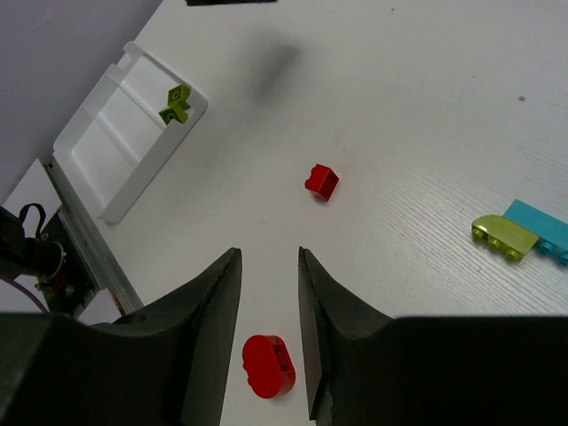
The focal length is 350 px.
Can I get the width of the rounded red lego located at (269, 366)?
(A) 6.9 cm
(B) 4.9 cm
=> B
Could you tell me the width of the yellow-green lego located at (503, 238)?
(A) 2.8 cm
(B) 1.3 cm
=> A
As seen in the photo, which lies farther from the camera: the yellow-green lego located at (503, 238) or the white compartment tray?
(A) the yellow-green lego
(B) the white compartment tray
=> B
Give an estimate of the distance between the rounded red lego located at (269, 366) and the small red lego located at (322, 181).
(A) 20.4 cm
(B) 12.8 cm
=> A
